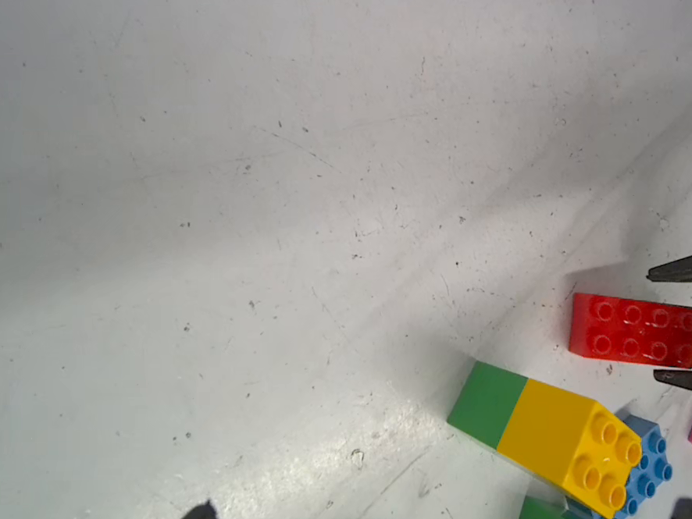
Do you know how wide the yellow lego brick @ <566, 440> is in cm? 3.2 cm.
